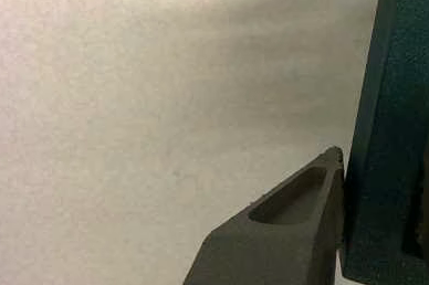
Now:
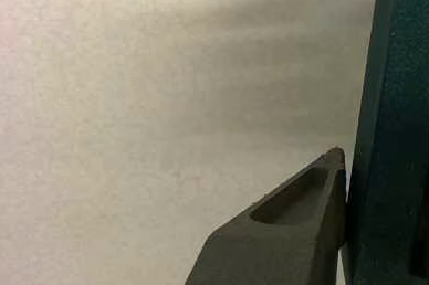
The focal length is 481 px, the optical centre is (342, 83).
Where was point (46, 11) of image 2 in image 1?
[50, 19]
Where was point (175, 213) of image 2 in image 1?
[175, 211]
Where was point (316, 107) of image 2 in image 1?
[309, 107]
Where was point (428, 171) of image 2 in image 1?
on the gripper
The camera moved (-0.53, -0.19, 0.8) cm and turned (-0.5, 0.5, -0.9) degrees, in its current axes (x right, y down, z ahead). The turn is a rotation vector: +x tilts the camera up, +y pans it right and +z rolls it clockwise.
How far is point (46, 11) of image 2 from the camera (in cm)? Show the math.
In image 1: (50, 19)
Lens distortion: small
Without the rotation = (50, 19) rotated by (0.5, -0.5, 0.9) degrees = (45, 10)
Shift in x = 45 − 46 = -1 px, too small to triangulate
Depth ≈ 16.2 cm
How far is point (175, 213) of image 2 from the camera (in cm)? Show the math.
In image 1: (175, 211)
Lens distortion: small
Without the rotation = (175, 211) rotated by (0.5, -0.5, 0.9) degrees = (169, 204)
Shift in y = 204 − 213 = -9 px, too small to triangulate
Depth ≈ 20.2 cm
